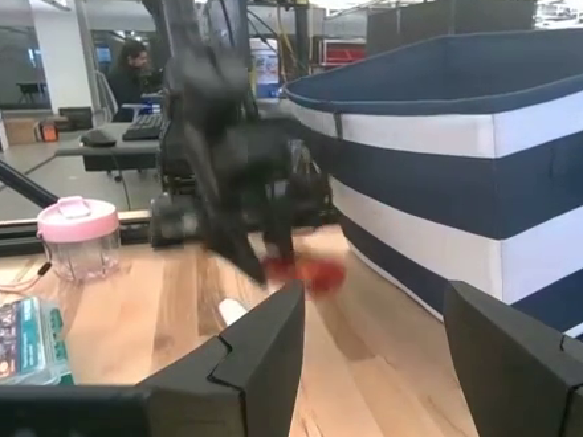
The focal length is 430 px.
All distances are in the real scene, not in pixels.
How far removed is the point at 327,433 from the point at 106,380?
8.22 inches

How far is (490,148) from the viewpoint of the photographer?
26.4 centimetres

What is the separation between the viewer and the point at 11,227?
2.460 ft

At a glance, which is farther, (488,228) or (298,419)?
(298,419)

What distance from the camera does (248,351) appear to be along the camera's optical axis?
69 mm

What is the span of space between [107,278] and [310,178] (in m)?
0.325

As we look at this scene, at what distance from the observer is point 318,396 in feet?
1.207

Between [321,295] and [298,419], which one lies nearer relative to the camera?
[298,419]

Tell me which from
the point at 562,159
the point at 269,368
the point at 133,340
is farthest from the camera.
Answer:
the point at 133,340

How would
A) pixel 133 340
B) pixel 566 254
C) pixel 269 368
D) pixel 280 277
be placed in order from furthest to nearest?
pixel 133 340, pixel 280 277, pixel 566 254, pixel 269 368

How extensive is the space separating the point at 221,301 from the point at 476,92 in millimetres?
434

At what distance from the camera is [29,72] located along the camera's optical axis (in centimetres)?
507.5

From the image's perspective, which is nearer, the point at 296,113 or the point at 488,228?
the point at 488,228

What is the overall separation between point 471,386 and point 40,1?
5.991 meters

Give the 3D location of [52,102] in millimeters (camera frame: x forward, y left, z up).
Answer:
(5186, 2712, 1325)

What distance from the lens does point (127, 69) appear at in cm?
376.1

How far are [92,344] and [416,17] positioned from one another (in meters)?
3.958

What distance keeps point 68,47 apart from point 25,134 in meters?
1.077

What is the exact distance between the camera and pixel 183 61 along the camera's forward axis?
1.345 ft

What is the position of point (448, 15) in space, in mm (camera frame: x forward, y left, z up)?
(3274, -1244, 1609)

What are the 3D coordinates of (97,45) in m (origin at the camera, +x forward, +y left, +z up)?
(4.937, 2.111, 1.899)

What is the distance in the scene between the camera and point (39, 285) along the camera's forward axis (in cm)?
58.8

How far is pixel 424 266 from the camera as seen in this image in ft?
1.293
